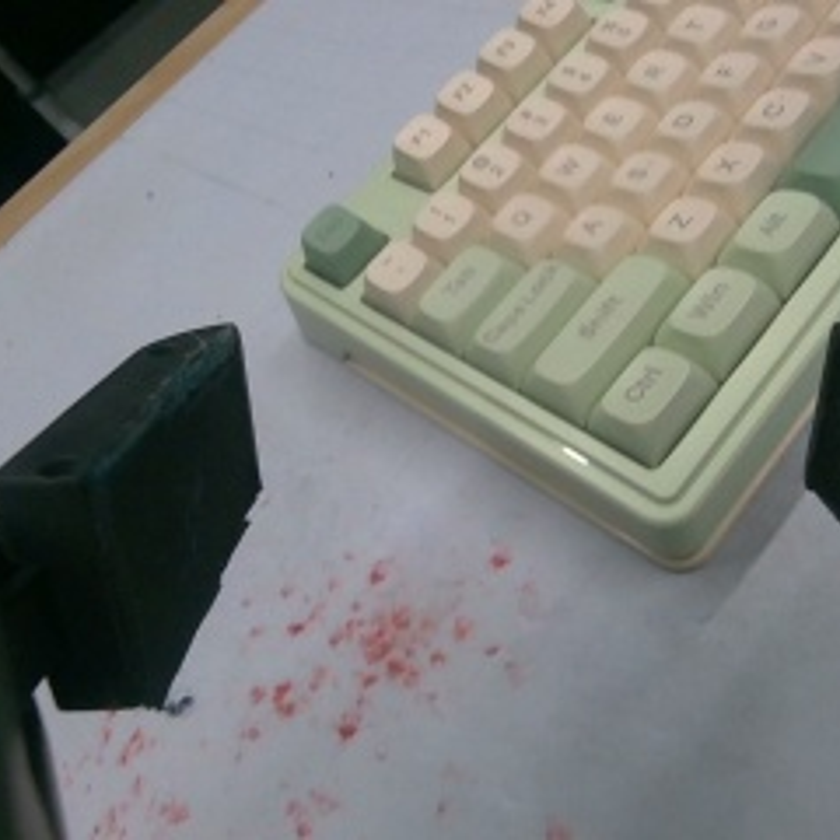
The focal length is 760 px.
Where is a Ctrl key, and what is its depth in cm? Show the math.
Location: (341, 239)
Edges: (317, 276), (357, 219)
Size in pixels = √((357 - 317)² + (276 - 219)²) = 70 px
Physical size ≈ 1.9 cm
Depth = focal length · physical size / size in pixels = 760 · 1.9 / 70 = 20.6 cm
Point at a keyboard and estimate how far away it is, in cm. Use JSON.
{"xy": [666, 190], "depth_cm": 18.0}
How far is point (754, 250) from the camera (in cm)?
15.9
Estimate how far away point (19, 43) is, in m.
1.366
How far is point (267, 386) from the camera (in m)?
0.241
